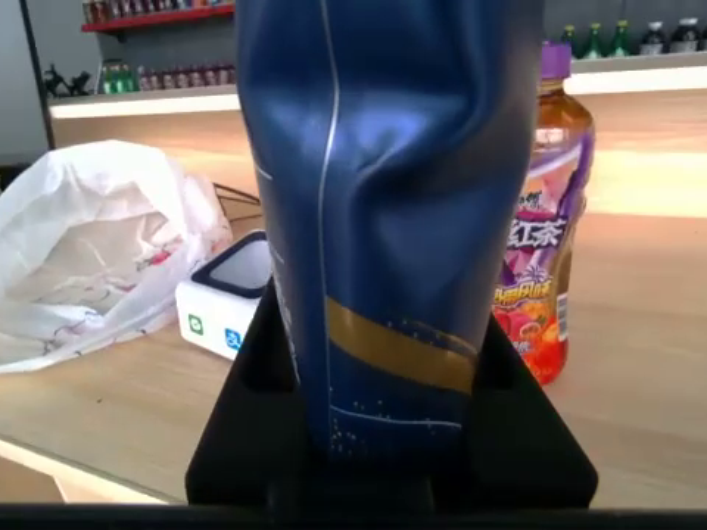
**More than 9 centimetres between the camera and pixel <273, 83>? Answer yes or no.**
No

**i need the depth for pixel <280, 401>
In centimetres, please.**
7.6 centimetres

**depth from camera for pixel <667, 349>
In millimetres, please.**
366 millimetres

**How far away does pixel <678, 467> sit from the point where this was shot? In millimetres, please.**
282 millimetres

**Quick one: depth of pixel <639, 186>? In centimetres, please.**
53.3 centimetres

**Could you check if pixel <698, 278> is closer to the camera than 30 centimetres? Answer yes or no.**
No

